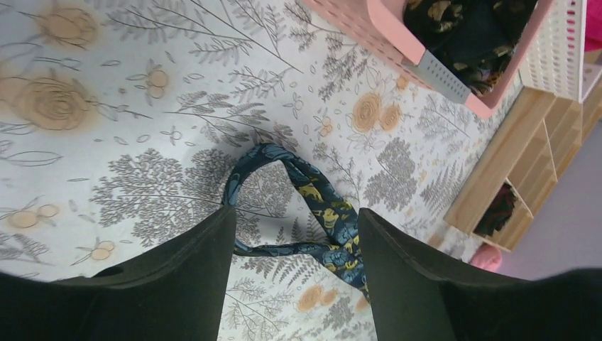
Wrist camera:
more remote of the small dark coil at (500, 209) and pixel (374, 141) ... The small dark coil at (500, 209)
far object pixel (148, 199) vs pixel (86, 168) ... Pixel (148, 199)
depth of pixel (67, 230) ... 18.2 cm
pixel (105, 190) observed depth ... 18.5 cm
depth of pixel (85, 217) ... 18.5 cm
